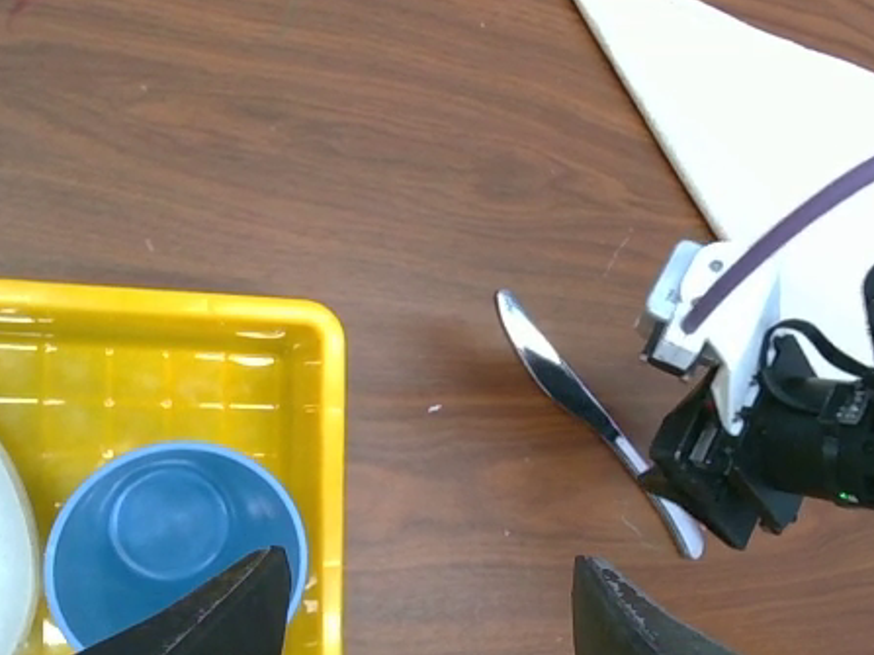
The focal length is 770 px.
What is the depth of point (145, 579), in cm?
37.3
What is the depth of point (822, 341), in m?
0.35
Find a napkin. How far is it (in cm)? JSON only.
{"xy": [755, 114], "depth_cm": 54.0}
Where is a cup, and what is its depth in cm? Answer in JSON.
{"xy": [169, 513], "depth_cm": 38.0}
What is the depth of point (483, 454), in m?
0.46
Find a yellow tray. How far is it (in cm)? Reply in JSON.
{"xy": [81, 376], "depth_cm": 36.6}
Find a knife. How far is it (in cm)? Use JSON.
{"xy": [550, 372], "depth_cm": 45.4}
